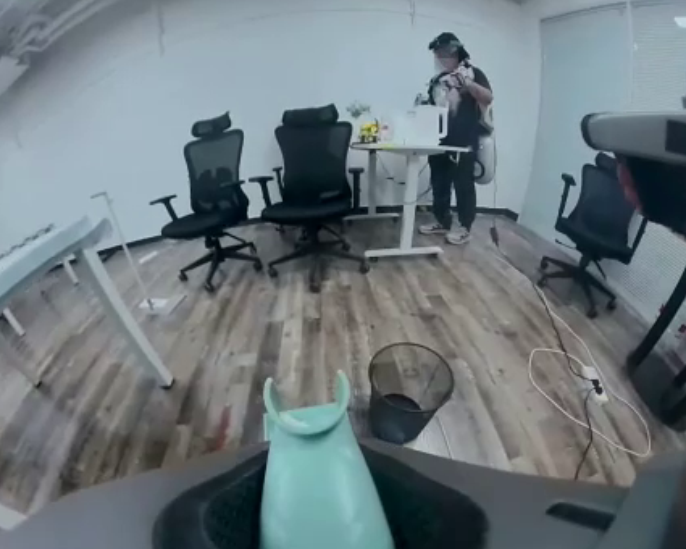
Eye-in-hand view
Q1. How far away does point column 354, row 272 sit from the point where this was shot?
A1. 1.64 m

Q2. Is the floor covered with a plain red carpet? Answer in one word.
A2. No

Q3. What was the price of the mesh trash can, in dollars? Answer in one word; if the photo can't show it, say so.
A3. Unknown

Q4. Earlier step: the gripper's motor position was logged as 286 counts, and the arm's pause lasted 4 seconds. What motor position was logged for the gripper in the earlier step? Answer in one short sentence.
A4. The gripper's motor position was logged as 286 counts.

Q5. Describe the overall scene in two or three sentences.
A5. This is an office-like room with white walls and wood-look flooring, seen through a wide-angle lens. Black mesh office chairs stand around the room, and a person in dark clothes stands by a white table at the back. A mesh trash can sits on the floor in front, near a light green piece at the bottom of the view, and cables lie on the floor to the right.

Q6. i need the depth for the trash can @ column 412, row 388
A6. 0.83 m

